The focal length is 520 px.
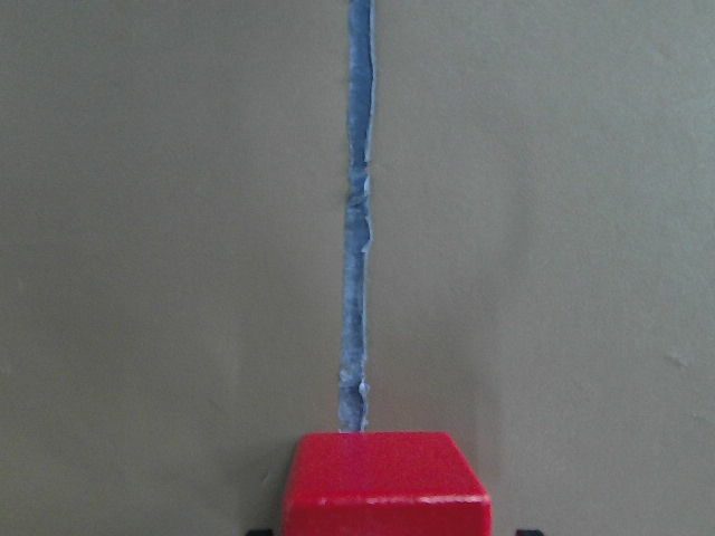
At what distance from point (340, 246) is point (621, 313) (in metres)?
0.10

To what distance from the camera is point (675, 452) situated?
0.17 metres

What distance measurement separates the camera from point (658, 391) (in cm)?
17.5

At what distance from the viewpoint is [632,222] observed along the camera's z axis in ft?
0.57

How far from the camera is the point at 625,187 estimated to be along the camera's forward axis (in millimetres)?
175

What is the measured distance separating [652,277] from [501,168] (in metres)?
0.06

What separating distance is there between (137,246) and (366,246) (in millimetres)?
76

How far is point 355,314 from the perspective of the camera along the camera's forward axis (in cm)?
17.3

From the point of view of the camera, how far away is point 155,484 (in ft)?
0.56

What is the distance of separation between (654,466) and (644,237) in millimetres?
77

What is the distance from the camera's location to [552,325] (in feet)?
0.57

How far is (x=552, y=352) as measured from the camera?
0.571ft

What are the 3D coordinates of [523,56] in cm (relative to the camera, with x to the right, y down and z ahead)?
(5.5, -7.2, 17.4)

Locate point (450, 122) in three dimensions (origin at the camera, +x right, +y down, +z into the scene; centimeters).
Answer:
(3.1, -5.0, 17.4)

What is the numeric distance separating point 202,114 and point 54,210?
59 mm

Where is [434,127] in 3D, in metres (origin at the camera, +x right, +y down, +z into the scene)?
(0.025, -0.048, 0.174)

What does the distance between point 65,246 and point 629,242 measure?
18.8 cm

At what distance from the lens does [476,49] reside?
17.4 centimetres
